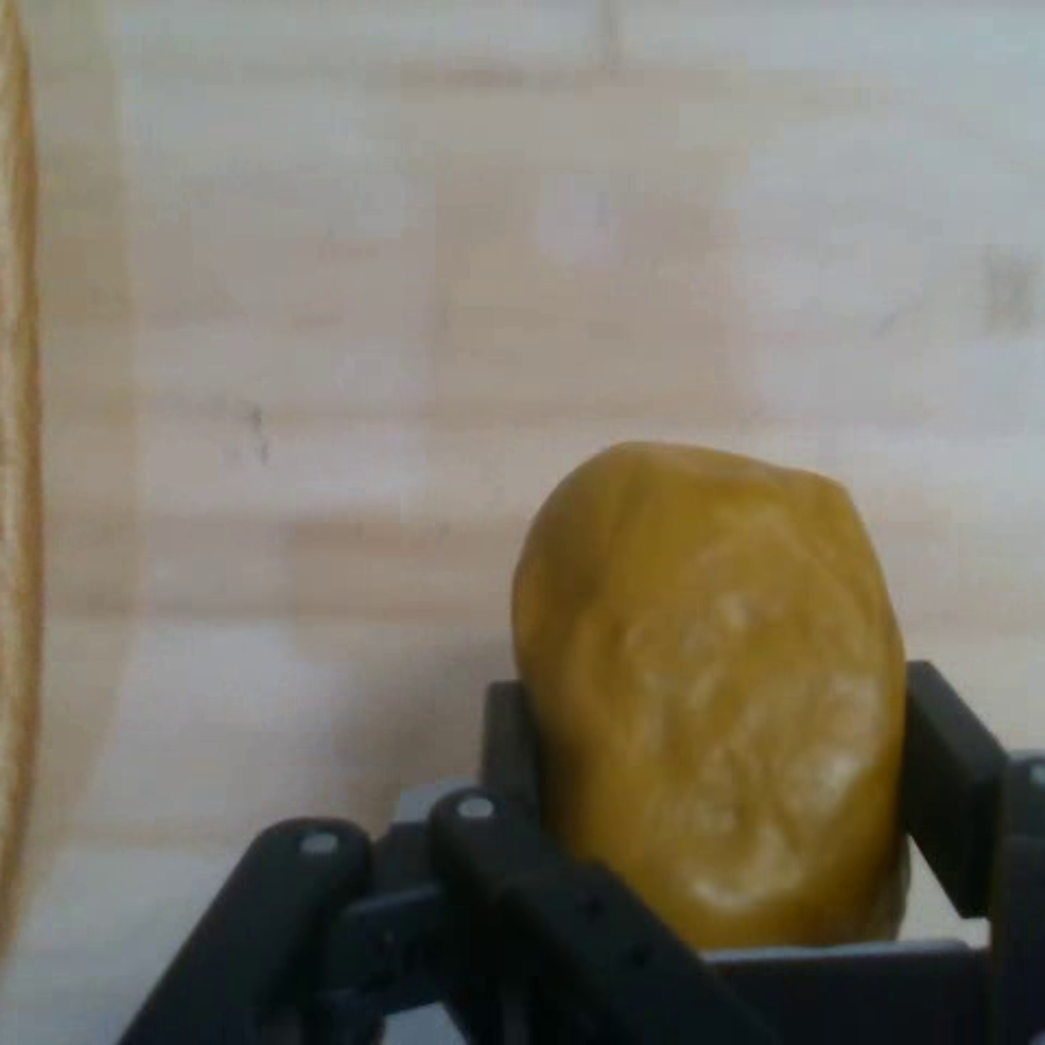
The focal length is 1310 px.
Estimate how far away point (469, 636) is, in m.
0.288
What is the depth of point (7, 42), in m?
0.264
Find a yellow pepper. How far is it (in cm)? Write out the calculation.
Location: (710, 641)
Edge pixels: (532, 697), (903, 693)
Size in pixels = √((903 − 532)² + (697 − 693)²) = 371 px
Actual size ≈ 4.5 cm
Distance = focal length × actual size / size in pixels = 1310 × 4.5 / 371 = 15.9 cm
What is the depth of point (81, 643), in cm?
28.7
